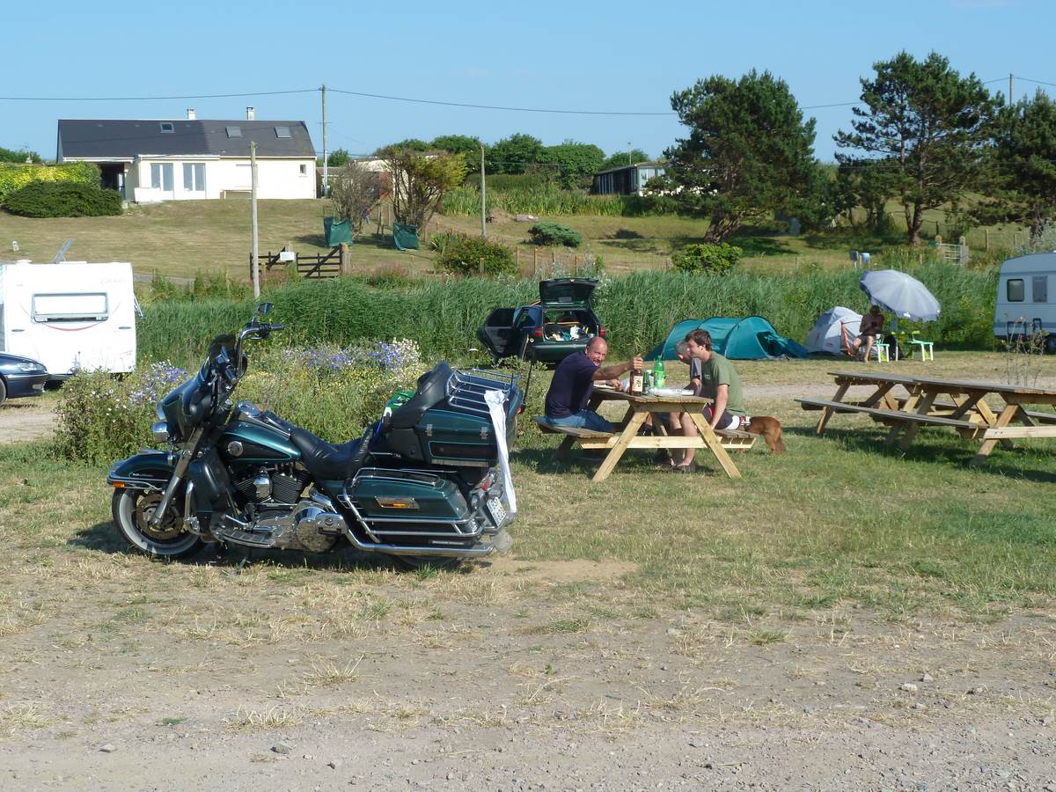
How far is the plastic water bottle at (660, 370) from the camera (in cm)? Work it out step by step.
Endpoints: (659, 356), (659, 388)
Physical size ≈ 29.0 cm
Size in the image = 388 − 356 = 32 px
Focal length ≈ 1180 px
Distance from the camera = focal length × physical size ÷ size in the image = 1180 × 29.0 ÷ 32 = 1069.4 cm
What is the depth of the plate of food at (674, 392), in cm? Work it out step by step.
Endpoints: (650, 391), (693, 392)
Physical size ≈ 38.7 cm
Size in the image = √((693 − 650)² + (392 − 391)²) = 43 px
Distance from the camera = focal length × physical size ÷ size in the image = 1180 × 38.7 ÷ 43 = 1062.0 cm
